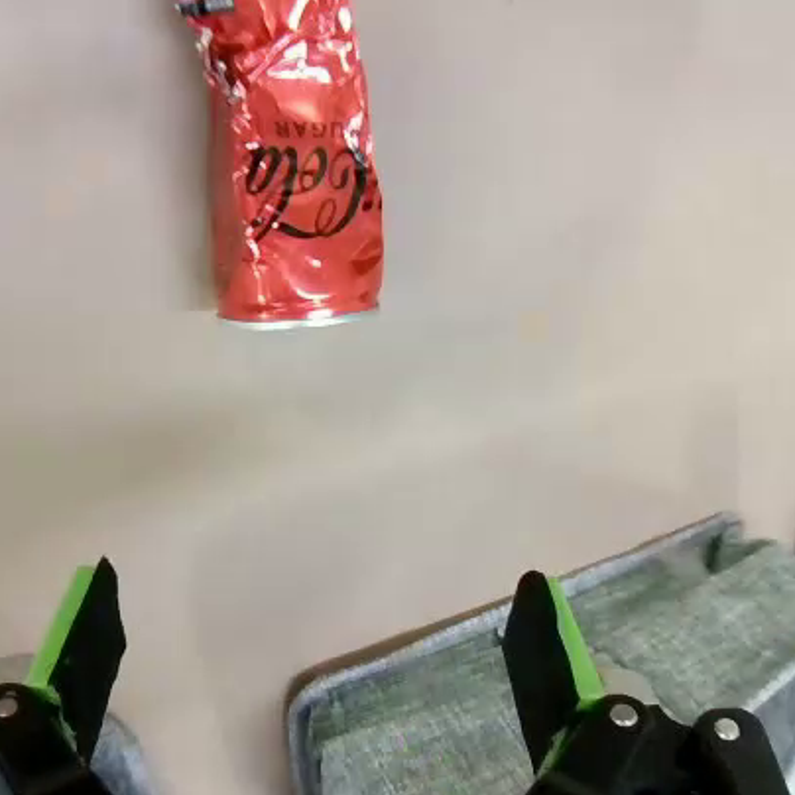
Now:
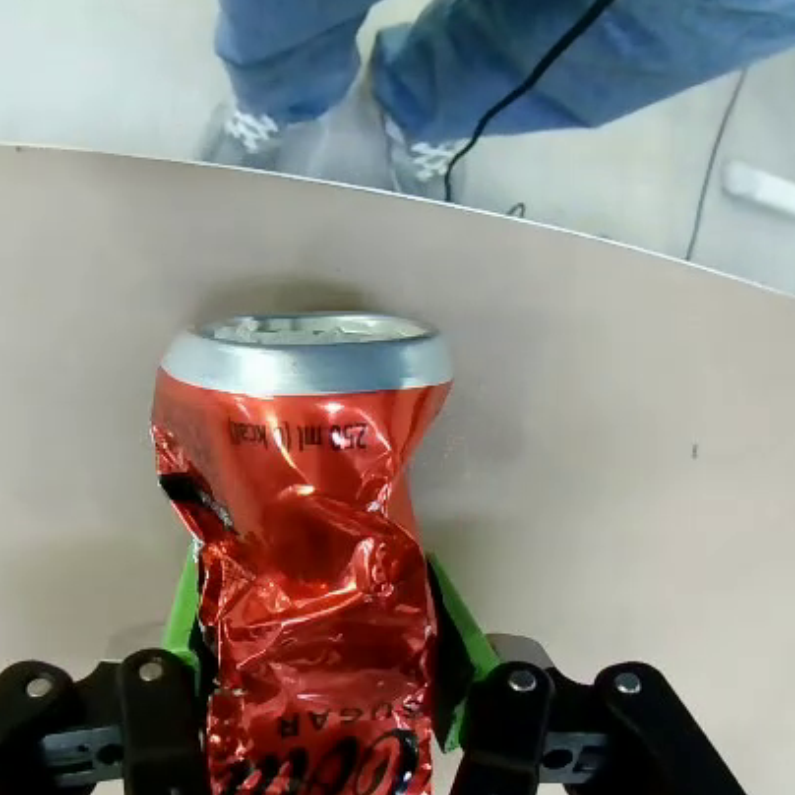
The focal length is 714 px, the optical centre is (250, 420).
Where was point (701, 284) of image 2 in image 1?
out of view
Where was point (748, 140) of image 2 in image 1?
out of view
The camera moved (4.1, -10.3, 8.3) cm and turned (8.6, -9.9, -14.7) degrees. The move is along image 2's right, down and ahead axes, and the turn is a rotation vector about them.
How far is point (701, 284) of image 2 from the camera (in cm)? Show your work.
Same point in image 1: out of view, so can't triangulate
Depth ≈ 15.0 cm
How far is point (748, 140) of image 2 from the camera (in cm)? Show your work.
Same point in image 1: out of view, so can't triangulate
Depth ≈ 86.9 cm
